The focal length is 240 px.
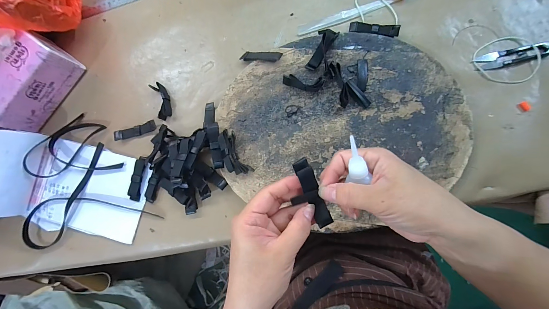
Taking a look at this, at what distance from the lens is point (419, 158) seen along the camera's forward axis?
328mm

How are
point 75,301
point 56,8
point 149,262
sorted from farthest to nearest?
1. point 149,262
2. point 75,301
3. point 56,8

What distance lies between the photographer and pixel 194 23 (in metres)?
0.406

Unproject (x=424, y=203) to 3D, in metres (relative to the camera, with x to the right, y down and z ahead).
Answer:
(0.118, 0.039, 0.188)

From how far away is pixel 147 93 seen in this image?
15.89 inches

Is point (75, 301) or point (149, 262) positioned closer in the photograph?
point (75, 301)

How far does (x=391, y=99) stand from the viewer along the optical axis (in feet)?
1.114

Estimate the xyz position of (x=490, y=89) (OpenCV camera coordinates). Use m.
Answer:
(0.301, -0.090, 0.332)

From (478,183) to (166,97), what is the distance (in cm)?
47.7

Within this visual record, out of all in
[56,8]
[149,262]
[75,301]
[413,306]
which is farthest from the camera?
[149,262]

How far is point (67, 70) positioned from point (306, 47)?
38.6 centimetres

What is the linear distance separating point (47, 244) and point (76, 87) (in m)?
0.269

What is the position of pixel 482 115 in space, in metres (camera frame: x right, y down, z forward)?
(0.289, -0.054, 0.332)

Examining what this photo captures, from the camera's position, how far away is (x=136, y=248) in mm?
374

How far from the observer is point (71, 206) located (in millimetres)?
382

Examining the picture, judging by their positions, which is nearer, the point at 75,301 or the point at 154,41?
the point at 154,41

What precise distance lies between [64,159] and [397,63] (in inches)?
21.49

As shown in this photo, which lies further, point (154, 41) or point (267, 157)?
point (154, 41)

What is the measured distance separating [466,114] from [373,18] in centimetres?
19.2

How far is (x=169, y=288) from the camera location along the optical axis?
0.749m

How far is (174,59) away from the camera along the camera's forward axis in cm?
40.5

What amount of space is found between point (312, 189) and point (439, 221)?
10.4 centimetres

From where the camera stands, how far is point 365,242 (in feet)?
1.363
